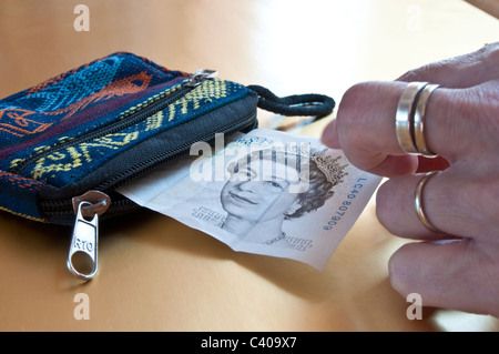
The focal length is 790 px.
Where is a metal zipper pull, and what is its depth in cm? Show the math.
Position in the image: (87, 233)
Opposite edges: (80, 276), (93, 191)
Span in pixels = √((93 - 80)² + (276 - 191)²) = 86 px
True span ≈ 2.7 cm
Distance = focal length × true span / span in pixels = 790 × 2.7 / 86 = 24.8 cm
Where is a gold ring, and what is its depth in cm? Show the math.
Position in the image: (421, 121)
Opposite edges: (420, 153), (426, 86)
Span in pixels = √((426 - 420)² + (153 - 86)²) = 67 px
True span ≈ 1.8 cm
Distance = focal length × true span / span in pixels = 790 × 1.8 / 67 = 21.2 cm
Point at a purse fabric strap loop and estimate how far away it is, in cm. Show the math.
Position in the image: (294, 103)
Opposite edges: (247, 87), (333, 108)
Span in pixels = √((333 - 247)² + (108 - 87)²) = 89 px
True span ≈ 3.7 cm
Distance = focal length × true span / span in pixels = 790 × 3.7 / 89 = 32.8 cm
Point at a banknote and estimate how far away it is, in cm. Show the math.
Position in the image: (263, 193)
Opposite edges: (123, 186), (367, 202)
Span in pixels = √((367 - 123)² + (202 - 186)²) = 245 px
True span ≈ 8.2 cm
Distance = focal length × true span / span in pixels = 790 × 8.2 / 245 = 26.4 cm
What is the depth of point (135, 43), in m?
0.431
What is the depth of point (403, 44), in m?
0.414
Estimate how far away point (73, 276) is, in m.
0.237
